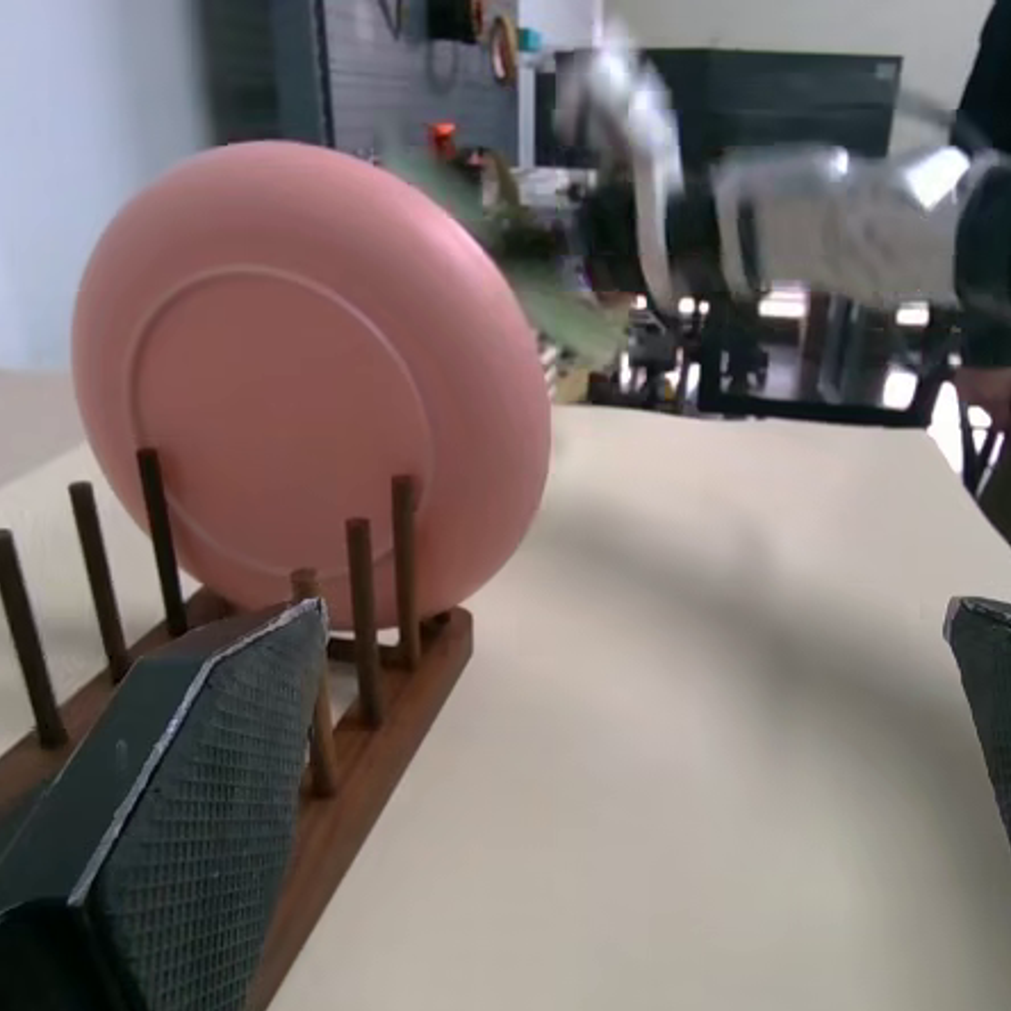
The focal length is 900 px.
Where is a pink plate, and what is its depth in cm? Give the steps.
Location: (308, 388)
Edge pixels: (103, 234), (495, 575)
Span in pixels = √((495 - 103)² + (575 - 234)²) = 520 px
True span ≈ 18.8 cm
Depth = focal length × true span / span in pixels = 900 × 18.8 / 520 = 32.5 cm
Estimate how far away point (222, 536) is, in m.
0.35
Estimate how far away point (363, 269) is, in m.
0.29
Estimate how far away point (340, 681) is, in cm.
36.0
